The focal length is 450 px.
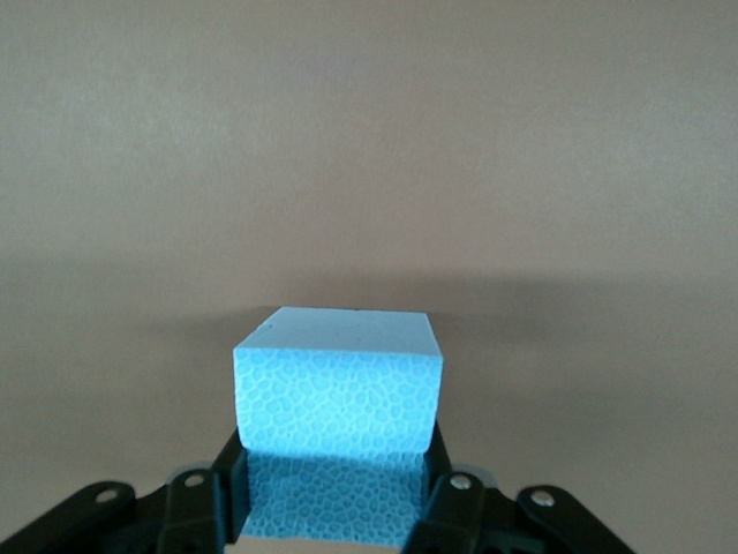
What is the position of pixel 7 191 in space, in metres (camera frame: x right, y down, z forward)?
(-0.155, -0.037, 0.188)

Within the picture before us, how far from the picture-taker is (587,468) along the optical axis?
0.22 metres

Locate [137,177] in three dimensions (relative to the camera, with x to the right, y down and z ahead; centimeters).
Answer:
(-10.1, -4.4, 19.0)

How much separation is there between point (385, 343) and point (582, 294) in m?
0.12

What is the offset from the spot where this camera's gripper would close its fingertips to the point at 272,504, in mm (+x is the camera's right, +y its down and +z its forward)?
(-19, 9, -30)

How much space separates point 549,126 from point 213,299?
0.553 ft

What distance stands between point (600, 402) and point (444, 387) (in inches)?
3.09

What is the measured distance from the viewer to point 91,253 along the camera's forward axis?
0.636 ft

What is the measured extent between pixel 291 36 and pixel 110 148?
3.55 inches

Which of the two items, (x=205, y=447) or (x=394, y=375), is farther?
(x=205, y=447)

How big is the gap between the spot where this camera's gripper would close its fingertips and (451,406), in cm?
7.0

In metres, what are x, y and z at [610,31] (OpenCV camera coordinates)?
(0.104, -0.108, 0.193)

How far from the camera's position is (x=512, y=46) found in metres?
0.19

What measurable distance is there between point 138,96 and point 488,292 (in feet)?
0.57

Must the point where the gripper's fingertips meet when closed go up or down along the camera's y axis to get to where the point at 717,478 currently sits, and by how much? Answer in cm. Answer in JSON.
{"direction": "down", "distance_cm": 4.3}

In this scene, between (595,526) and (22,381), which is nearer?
(595,526)

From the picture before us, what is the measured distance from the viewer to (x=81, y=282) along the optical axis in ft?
0.64

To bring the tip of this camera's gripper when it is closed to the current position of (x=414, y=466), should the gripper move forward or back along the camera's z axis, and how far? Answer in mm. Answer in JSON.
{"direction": "back", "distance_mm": 33}

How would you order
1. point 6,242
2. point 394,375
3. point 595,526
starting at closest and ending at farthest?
point 595,526, point 394,375, point 6,242

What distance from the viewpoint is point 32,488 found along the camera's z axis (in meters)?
0.21

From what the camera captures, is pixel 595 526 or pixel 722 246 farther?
pixel 722 246

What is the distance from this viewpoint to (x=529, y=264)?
0.21 meters

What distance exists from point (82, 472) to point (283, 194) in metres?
0.16

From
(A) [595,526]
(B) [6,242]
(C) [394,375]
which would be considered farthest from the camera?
(B) [6,242]

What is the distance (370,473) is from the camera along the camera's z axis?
0.13 m

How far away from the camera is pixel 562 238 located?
20.5 centimetres

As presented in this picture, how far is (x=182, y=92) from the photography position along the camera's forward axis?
0.19 meters
